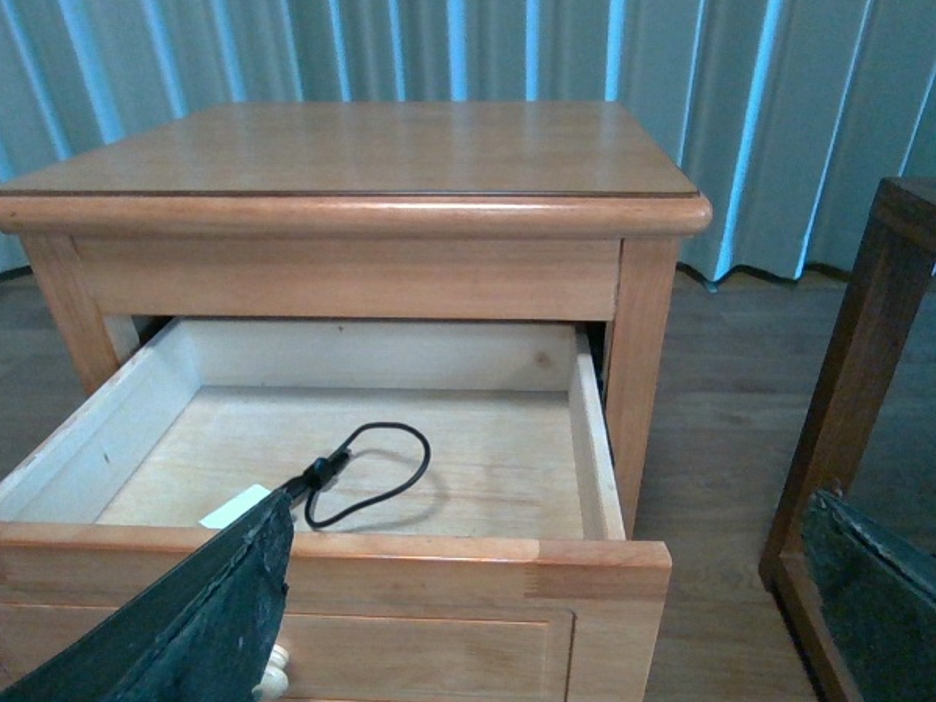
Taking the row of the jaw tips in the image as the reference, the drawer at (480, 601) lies below it.
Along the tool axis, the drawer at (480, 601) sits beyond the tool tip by 10.9 cm.
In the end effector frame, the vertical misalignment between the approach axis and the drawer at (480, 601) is 15.7 cm down.
